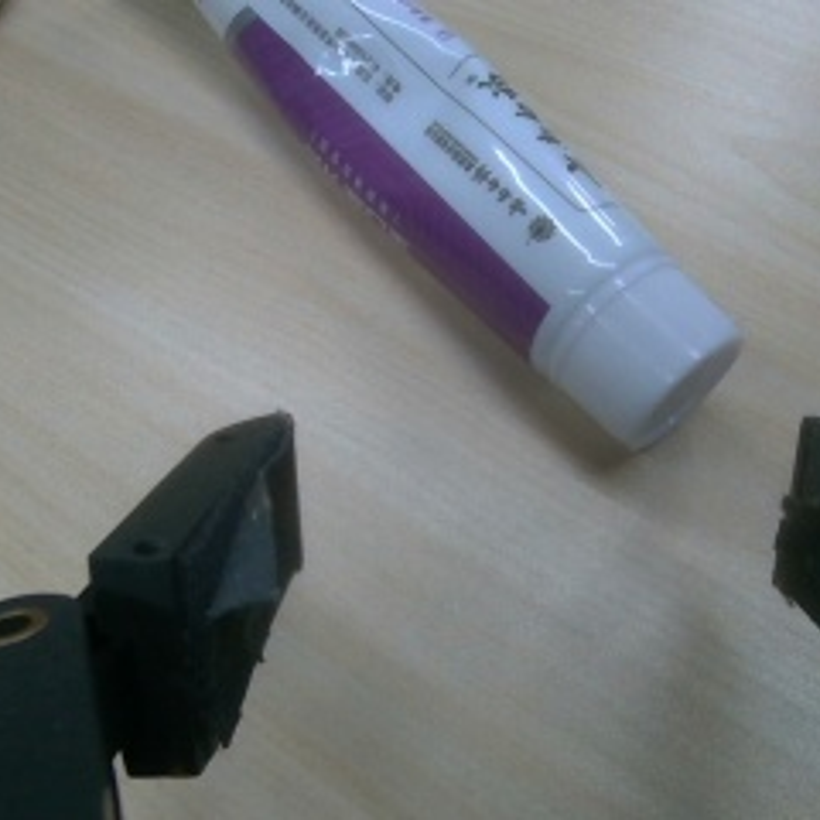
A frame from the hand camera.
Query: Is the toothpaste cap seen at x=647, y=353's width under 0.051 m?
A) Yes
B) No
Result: A)
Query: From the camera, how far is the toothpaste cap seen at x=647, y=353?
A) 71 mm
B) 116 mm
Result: B)
